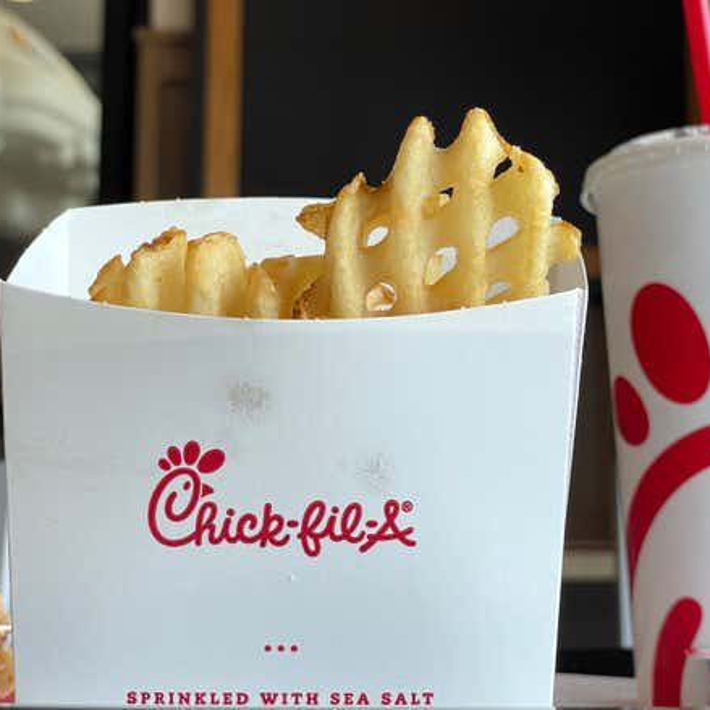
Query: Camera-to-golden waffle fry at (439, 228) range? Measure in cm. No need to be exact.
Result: about 43 cm
